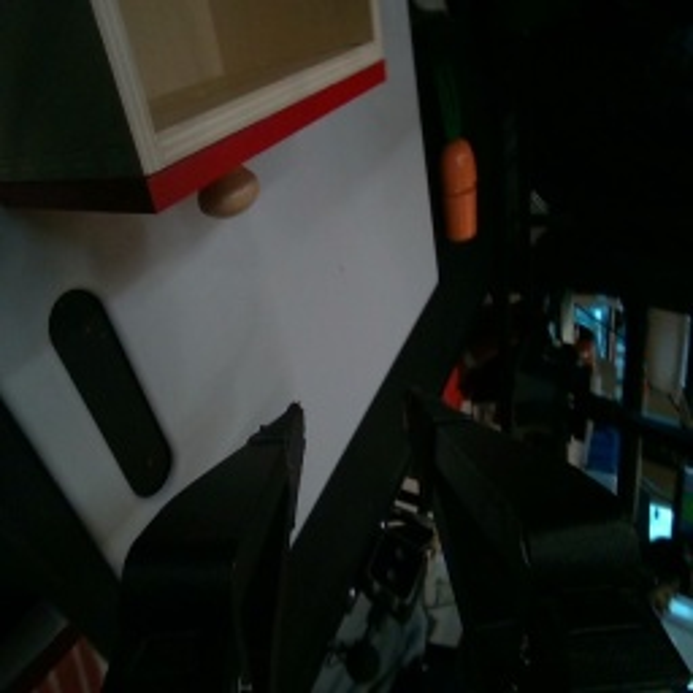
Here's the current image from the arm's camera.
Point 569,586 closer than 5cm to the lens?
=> no
